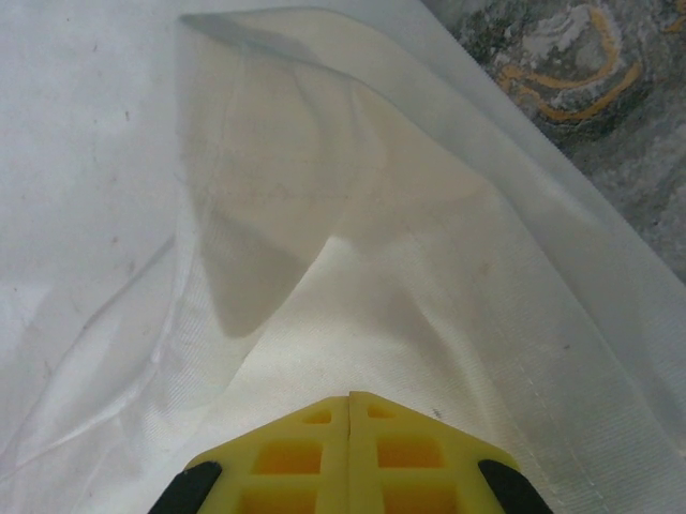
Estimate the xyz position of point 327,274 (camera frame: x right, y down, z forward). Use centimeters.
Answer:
(-0.5, 0.5, 11.1)

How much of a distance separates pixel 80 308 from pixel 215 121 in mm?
110

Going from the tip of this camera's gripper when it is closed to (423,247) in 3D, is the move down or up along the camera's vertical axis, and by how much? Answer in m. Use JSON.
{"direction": "up", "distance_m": 0.038}

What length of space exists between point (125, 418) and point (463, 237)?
0.142 meters

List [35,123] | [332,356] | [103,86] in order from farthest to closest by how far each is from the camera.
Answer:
[35,123]
[103,86]
[332,356]

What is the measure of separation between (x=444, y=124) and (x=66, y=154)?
14.2cm

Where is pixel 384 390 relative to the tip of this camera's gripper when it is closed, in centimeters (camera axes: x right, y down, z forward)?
(0.9, -0.2, 1.3)

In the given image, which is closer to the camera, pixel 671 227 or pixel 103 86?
pixel 671 227

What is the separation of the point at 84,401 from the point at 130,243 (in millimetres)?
74

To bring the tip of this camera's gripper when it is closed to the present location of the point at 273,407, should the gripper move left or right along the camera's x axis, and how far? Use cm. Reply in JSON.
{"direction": "left", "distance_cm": 2.2}

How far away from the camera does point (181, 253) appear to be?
5.13 inches

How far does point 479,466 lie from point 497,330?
37 millimetres

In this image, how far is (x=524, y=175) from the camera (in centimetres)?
8.5

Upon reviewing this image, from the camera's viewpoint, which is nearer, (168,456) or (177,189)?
(177,189)

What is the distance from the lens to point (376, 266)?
0.344 feet

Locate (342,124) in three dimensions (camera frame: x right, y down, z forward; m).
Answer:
(0.000, -0.032, 0.100)

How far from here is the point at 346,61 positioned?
9.7 cm

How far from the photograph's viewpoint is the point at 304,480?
0.196 ft

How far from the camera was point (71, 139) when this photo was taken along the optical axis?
153 millimetres

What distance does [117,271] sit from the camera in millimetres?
156

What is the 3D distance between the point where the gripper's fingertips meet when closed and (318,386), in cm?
2.4

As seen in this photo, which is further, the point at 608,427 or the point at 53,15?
the point at 53,15

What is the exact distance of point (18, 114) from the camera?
0.543ft

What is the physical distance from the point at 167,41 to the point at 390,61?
0.236 ft

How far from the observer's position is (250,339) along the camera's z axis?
0.408 feet

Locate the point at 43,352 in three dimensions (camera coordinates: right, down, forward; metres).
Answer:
(-0.141, 0.045, 0.194)

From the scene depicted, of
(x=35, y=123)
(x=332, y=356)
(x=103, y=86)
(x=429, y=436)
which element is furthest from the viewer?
(x=35, y=123)
